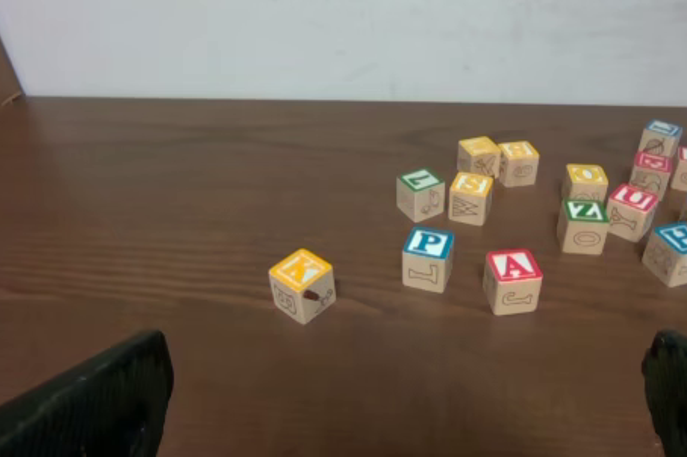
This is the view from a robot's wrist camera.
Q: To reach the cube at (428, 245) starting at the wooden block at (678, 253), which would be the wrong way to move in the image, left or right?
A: right
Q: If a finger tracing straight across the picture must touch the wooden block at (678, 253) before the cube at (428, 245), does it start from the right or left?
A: right
